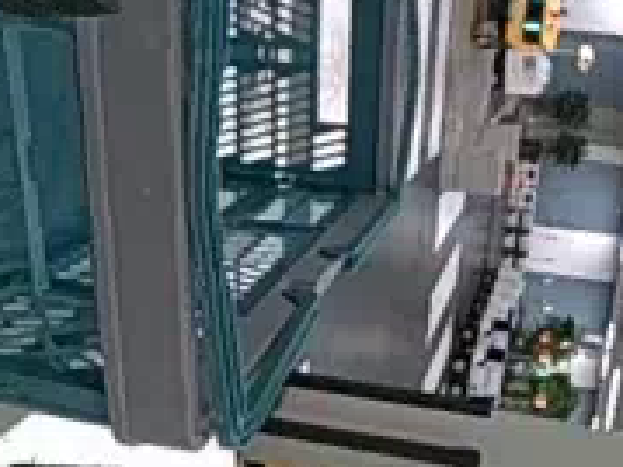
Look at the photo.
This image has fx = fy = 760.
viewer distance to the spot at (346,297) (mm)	4000
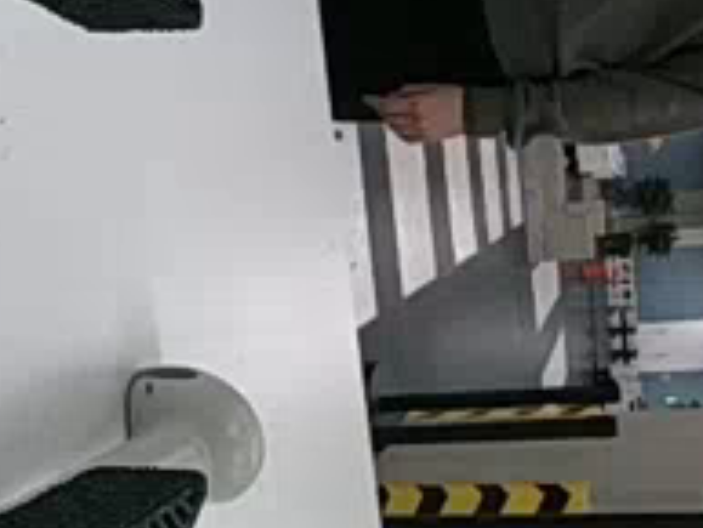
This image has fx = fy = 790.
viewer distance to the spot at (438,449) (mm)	2629
